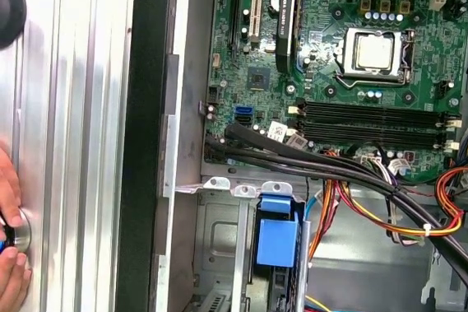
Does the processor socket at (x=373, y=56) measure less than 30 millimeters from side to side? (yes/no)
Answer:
No.
